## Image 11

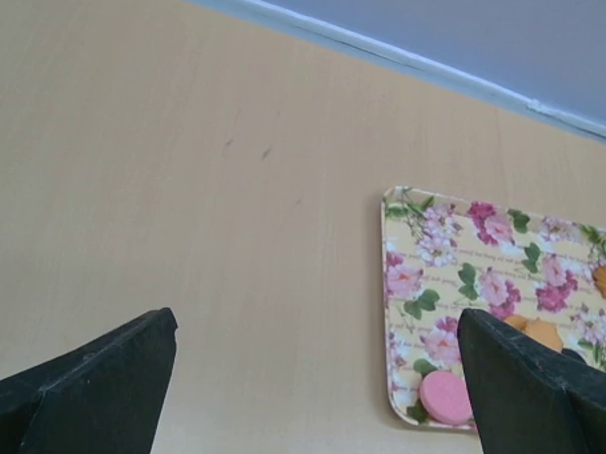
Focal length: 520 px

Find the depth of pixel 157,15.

51.6 centimetres.

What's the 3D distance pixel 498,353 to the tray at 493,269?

38.6 centimetres.

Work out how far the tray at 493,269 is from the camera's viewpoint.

47.4 centimetres.

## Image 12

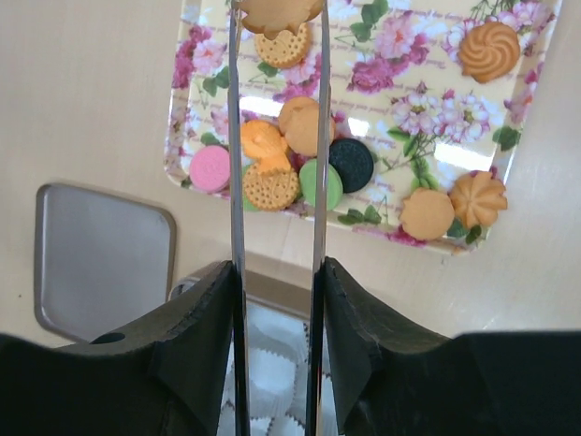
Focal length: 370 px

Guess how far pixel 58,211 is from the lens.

43.1 centimetres.

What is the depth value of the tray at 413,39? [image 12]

28.6 centimetres.

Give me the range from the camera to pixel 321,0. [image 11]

56.3 centimetres.

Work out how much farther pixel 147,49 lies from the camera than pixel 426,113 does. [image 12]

7.3 centimetres.

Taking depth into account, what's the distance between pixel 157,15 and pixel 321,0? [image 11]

16.9 centimetres.

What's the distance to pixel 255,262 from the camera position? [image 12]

36.3 centimetres.

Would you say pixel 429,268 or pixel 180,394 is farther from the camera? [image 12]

Pixel 429,268.

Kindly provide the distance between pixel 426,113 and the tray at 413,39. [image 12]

5.8 centimetres.

